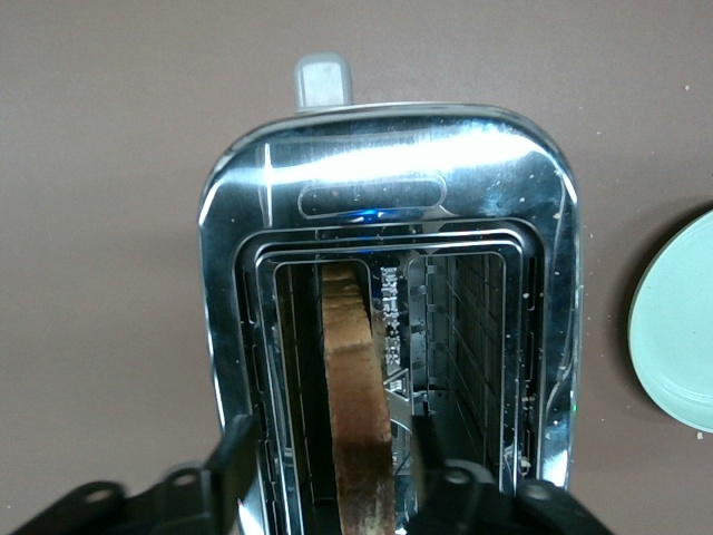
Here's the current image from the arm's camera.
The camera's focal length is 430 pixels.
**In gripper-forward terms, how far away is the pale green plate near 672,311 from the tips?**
about 0.181 m

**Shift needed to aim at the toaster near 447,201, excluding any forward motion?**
right: 0.042 m, then up: 0.088 m

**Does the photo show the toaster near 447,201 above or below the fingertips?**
above

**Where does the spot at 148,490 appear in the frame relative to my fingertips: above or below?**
below

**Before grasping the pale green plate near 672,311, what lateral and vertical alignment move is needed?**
right: 0.260 m, then up: 0.015 m

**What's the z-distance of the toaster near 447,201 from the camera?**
about 0.154 m

